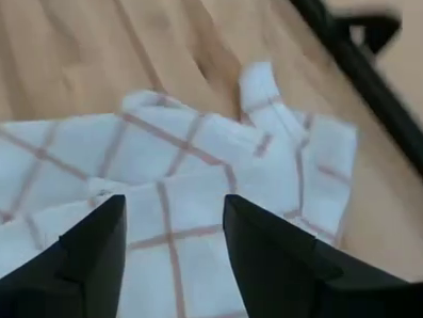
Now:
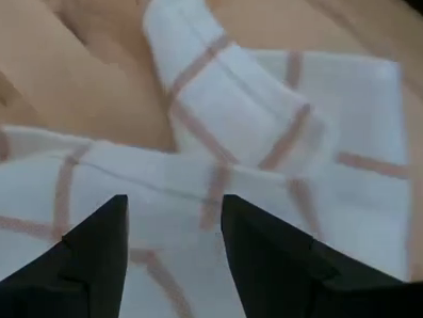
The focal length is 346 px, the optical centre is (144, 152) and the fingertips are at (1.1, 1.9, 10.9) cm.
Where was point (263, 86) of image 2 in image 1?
[290, 124]
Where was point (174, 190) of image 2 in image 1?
[245, 138]
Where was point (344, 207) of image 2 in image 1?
[316, 191]
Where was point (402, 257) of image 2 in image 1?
[338, 226]
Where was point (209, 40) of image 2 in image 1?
[271, 96]
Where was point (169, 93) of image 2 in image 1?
[245, 113]
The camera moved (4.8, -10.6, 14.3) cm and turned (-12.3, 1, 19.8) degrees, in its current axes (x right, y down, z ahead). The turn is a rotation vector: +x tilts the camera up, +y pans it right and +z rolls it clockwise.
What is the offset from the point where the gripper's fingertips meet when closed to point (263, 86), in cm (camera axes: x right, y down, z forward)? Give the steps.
Same point in image 1: (290, 124)
Lens distortion: small
Without the rotation = (290, 124) rotated by (12.3, -1, -19.8) degrees = (259, -2)
Disparity in y = -2 - 86 = -88 px
Pixels from centre = -2 - 152 = -154 px
Depth = (focal length * move down - pixels from centre * move ahead) / disparity = (346 * (-10.6) - (-154) * 14.3) / (-88) = (-3667.6 - (-2202.2)) / (-88) = -1465.4 / (-88) = 16.7 cm
Right of the camera = (x - centre x) * depth / focal length = (263 - 144) * 16.7 / 346 = 5.7 cm
Down from the camera = (y - centre y) * depth / focal length = (86 - 152) * 16.7 / 346 = -3.2 cm
Offset = (right, down, depth) - fingertips = (5.7, -3.2, 16.7) - (1.1, 1.9, 10.9) = (4.6, -5.1, 5.8) cm
Would closing now pinch that exact spot? no
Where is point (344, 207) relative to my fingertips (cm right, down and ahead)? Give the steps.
Same point in image 1: (316, 191)
Lens distortion: small
Without the rotation = (316, 191) rotated by (12.3, -1, -19.8) degrees = (302, 58)
Disparity in y = 58 - 207 = -149 px
Pixels from centre = 58 - 152 = -94 px
Depth = (focal length * move down - pixels from centre * move ahead) / disparity = (346 * (-10.6) - (-94) * 14.3) / (-149) = (-3667.6 - (-1344.2)) / (-149) = -2323.4 / (-149) = 15.6 cm
Right of the camera = (x - centre x) * depth / focal length = (344 - 144) * 15.6 / 346 = 9.0 cm
Down from the camera = (y - centre y) * depth / focal length = (207 - 152) * 15.6 / 346 = 2.5 cm
Offset = (right, down, depth) - fingertips = (9.0, 2.5, 15.6) - (1.1, 1.9, 10.9) = (7.9, 0.6, 4.7) cm
Would closing now pinch that exact spot? no
